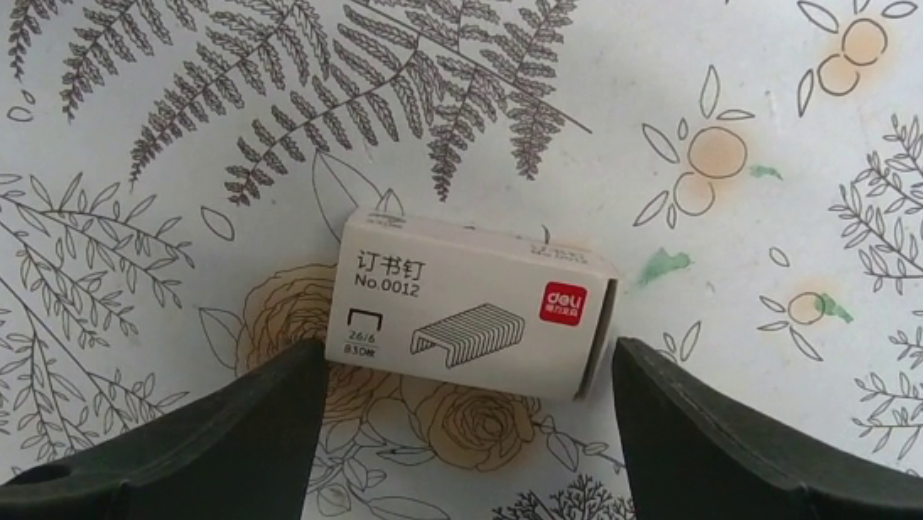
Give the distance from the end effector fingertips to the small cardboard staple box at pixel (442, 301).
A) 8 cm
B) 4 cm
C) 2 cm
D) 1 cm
C
